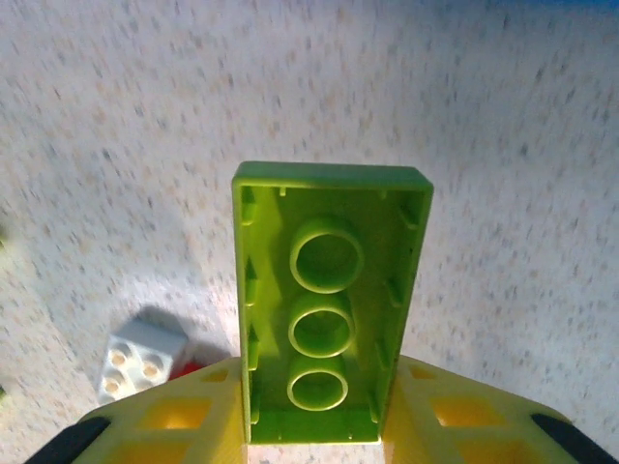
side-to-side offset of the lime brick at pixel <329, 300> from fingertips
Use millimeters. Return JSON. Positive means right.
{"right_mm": 2}
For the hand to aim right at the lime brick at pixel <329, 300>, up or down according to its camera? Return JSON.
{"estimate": "up"}
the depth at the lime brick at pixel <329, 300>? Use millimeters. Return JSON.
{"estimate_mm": 76}
